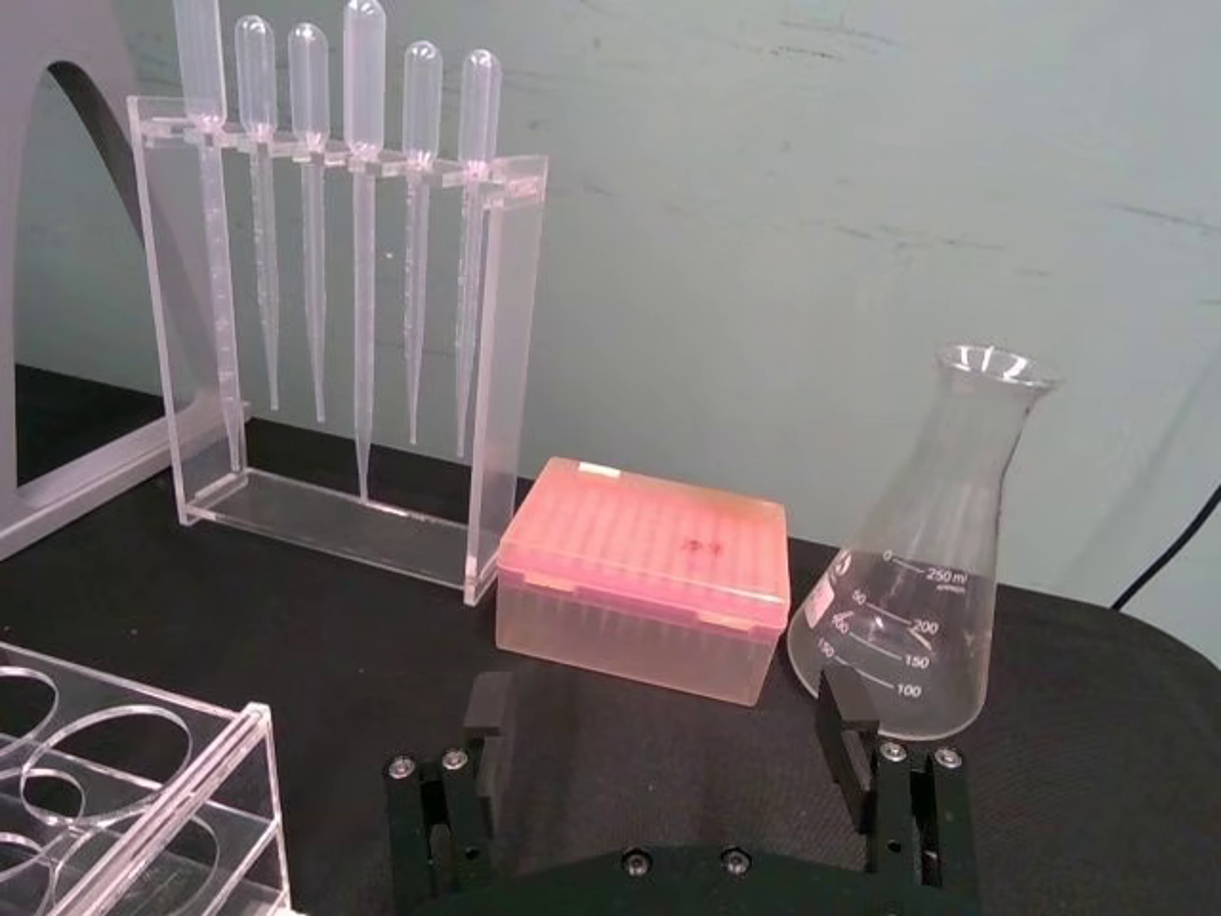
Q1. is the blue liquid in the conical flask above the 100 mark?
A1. There's no blue liquid in the flask, it looks empty.

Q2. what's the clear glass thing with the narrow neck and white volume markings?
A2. an Erlenmeyer flask

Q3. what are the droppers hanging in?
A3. a clear plastic rack

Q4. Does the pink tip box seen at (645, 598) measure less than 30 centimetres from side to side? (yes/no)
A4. yes

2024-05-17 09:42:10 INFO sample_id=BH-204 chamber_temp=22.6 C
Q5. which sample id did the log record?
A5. BH-204

